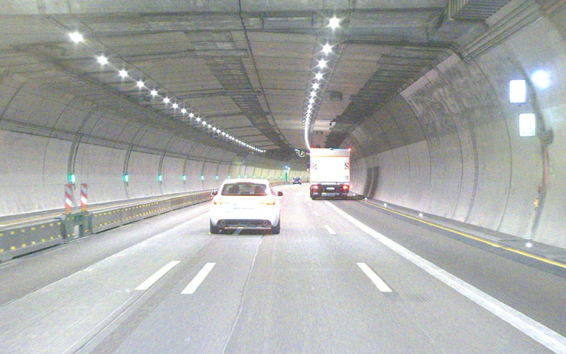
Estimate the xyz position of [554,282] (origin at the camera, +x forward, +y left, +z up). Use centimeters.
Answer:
(1975, -399, -153)

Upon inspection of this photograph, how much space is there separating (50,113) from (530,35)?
2634 cm

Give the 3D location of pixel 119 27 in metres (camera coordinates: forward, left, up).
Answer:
(34.15, 4.14, 3.75)

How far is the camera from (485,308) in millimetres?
15704

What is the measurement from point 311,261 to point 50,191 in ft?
102

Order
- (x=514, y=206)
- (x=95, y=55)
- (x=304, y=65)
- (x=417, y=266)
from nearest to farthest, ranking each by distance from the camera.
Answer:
(x=417, y=266) → (x=514, y=206) → (x=95, y=55) → (x=304, y=65)

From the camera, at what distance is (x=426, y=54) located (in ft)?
129

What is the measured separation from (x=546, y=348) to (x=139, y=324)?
4.29 m

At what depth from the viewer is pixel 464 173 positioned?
47.9 metres

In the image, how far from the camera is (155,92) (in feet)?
190

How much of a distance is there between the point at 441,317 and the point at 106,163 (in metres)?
55.9

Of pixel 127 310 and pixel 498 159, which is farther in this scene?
pixel 498 159

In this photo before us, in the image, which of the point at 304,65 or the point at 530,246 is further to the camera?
the point at 304,65

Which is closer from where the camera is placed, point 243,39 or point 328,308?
point 328,308

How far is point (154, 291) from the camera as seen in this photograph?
17.9 m

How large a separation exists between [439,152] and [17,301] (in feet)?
132

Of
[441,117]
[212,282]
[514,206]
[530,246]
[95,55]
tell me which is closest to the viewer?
[212,282]

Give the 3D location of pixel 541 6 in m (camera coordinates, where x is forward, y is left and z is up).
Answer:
(26.15, -5.01, 3.27)

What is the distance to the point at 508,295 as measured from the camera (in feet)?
57.5

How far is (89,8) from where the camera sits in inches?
1219

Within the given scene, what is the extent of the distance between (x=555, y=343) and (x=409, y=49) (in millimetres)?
26301

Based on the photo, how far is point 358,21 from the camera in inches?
1301

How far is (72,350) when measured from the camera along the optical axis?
11.7 metres
